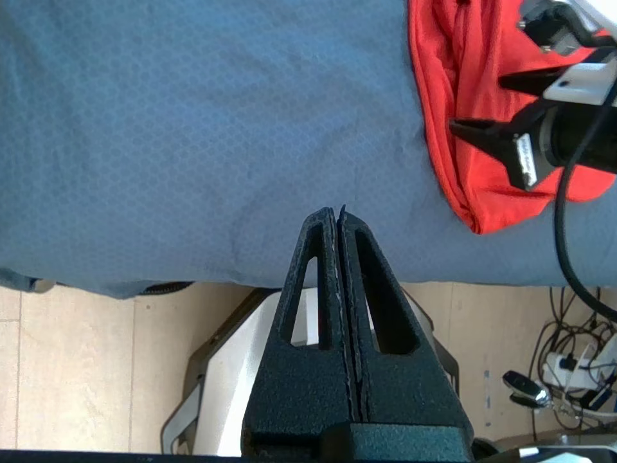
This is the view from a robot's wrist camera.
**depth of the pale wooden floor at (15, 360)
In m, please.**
0.745 metres.

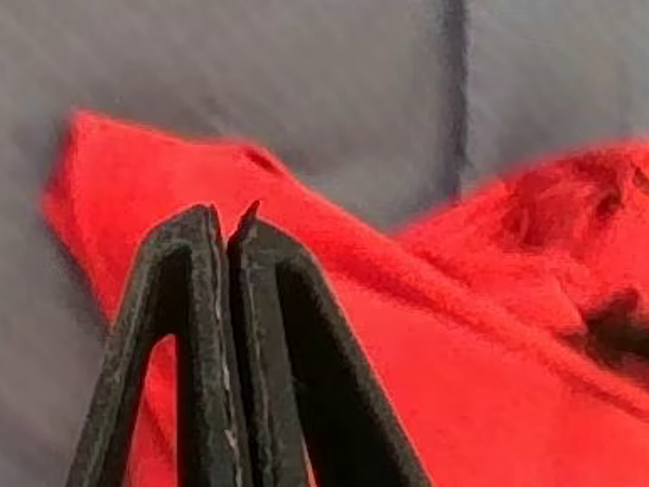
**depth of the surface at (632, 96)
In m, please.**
0.346 metres.

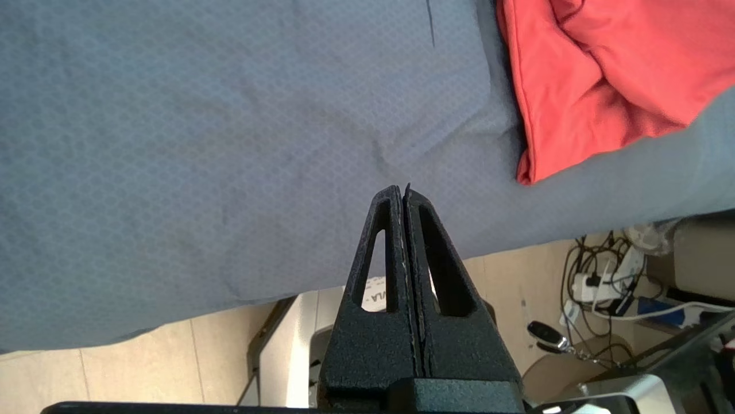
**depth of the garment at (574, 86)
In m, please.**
0.366 metres.

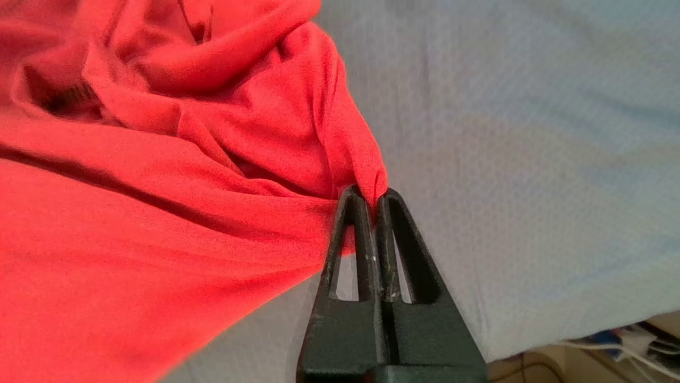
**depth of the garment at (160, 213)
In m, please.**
0.145 metres.

